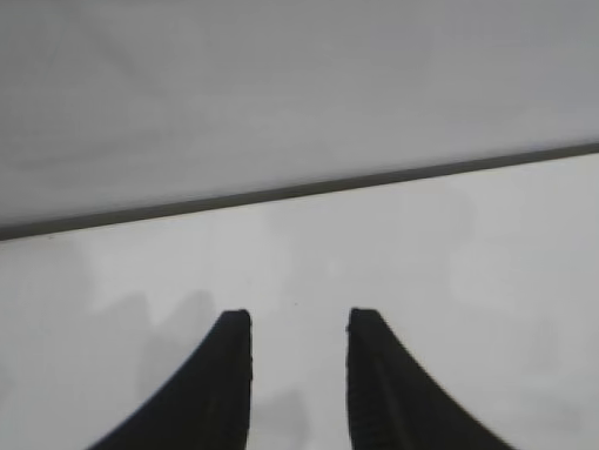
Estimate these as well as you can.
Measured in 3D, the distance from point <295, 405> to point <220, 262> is 2.6 inches.
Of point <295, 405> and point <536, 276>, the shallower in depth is point <295, 405>.
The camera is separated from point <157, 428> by 3.1 inches.
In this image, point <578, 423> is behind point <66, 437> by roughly 2.9 inches.
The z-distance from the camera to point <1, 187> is 8.8 inches.
